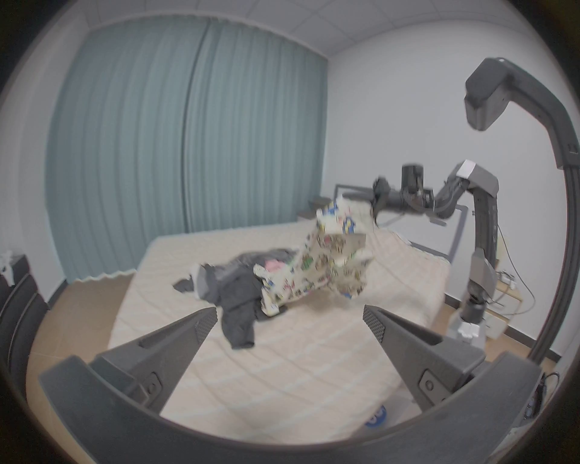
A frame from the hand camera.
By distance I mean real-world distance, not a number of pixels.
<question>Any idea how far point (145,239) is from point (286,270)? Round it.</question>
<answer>Approximately 152 centimeters.</answer>
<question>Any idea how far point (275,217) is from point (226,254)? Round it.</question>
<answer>Approximately 105 centimeters.</answer>
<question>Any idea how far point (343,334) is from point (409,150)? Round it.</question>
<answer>Approximately 159 centimeters.</answer>
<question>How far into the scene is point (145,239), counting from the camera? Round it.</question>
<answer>Point (145,239) sits about 116 centimeters away.</answer>
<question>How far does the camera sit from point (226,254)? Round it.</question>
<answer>I'd estimate 92 centimeters.</answer>
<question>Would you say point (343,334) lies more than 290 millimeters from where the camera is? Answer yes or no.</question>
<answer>yes</answer>
